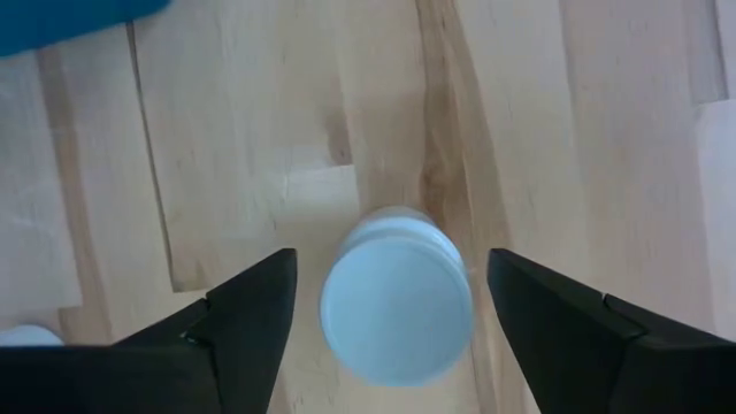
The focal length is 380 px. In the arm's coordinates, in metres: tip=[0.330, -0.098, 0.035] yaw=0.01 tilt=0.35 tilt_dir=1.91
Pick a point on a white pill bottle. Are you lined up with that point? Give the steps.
White pill bottle: at (396, 294)
Where the gripper would land: (402, 267)
Offset right in the picture ≈ -0.001 m
Offset up in the picture ≈ -0.001 m
Picture right, in the arm's axes = (cos(yaw), sin(yaw)) = (cos(0.01), sin(0.01)) = (1.000, 0.010)
Picture up, in the arm's axes = (-sin(yaw), cos(yaw)) = (-0.010, 1.000)
Move = offset right × picture right + offset up × picture up = -0.001 × (1.000, 0.010) + (-0.001) × (-0.010, 1.000) = (-0.001, -0.001) m
Target = tip + move = (0.330, -0.098) + (-0.001, -0.001) = (0.329, -0.099) m
Length of the move = √((-0.001)² + (-0.001)²) = 0.001 m
Lined up (within 0.02 m)? 0.001 < 0.02, so yes
